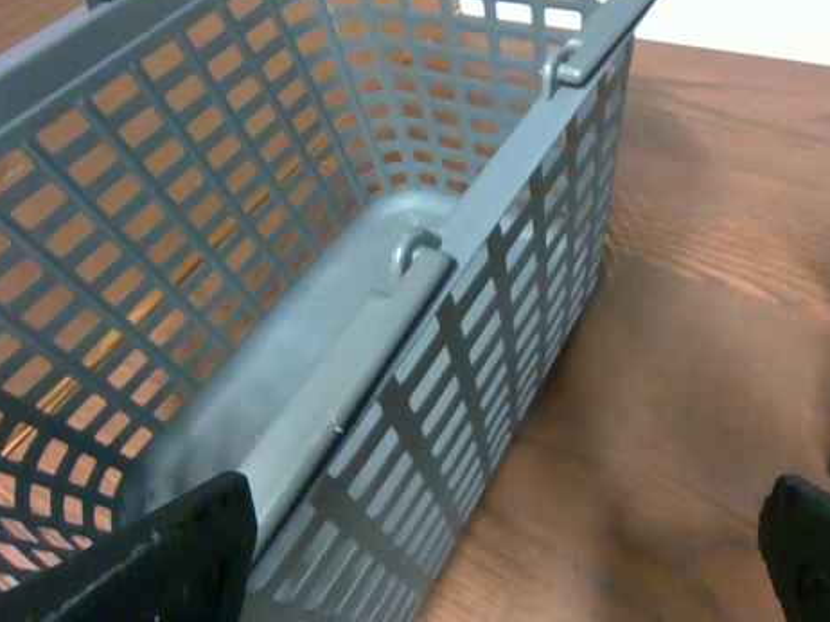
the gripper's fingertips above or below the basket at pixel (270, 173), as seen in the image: Below
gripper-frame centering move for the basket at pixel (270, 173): 17.4 centimeters left, 3.4 centimeters down
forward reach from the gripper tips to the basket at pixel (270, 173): 35.8 centimeters
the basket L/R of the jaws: Left
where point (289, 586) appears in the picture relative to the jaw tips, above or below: Below
